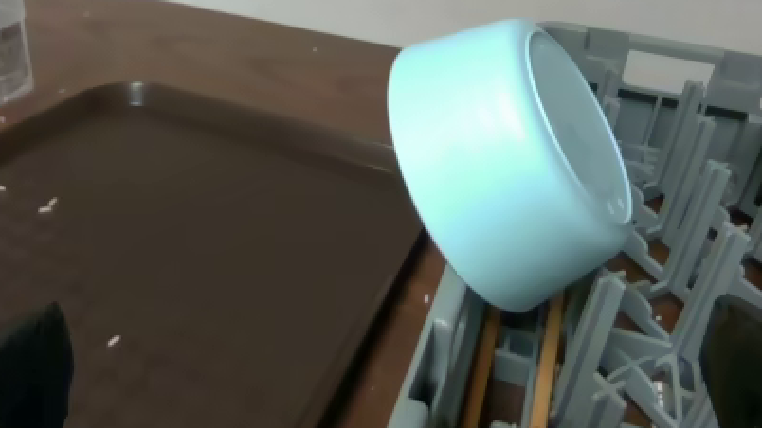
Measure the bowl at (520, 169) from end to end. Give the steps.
Physical size ≈ 10.1 cm
Edges: (453, 34), (566, 287)
Apparent size = √((566 − 453)² + (287 − 34)²) = 277 px
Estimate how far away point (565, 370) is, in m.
0.260
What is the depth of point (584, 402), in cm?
25.6
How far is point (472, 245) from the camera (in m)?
0.205
